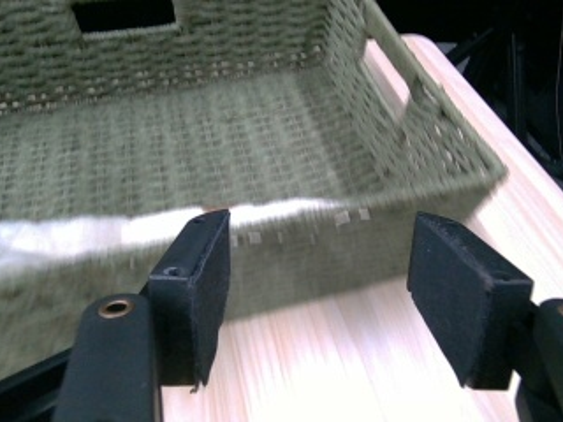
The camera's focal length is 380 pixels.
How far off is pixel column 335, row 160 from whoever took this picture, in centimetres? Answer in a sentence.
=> Seen from the camera, pixel column 335, row 160 lies at a depth of 35.0 centimetres.
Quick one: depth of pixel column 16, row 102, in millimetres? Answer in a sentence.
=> Pixel column 16, row 102 appears at a camera distance of 363 millimetres.
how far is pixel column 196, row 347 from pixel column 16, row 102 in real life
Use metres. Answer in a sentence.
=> In the real scene, pixel column 16, row 102 and pixel column 196, row 347 are separated by 0.398 metres, point to point.
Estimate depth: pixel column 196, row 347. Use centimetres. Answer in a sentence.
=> From the viewpoint of this photo, pixel column 196, row 347 is 7.0 centimetres away.
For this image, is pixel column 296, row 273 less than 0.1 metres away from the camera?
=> Nope.
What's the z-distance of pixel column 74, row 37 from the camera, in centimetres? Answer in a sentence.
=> In this image, the depth of pixel column 74, row 37 is roughly 32.5 centimetres.
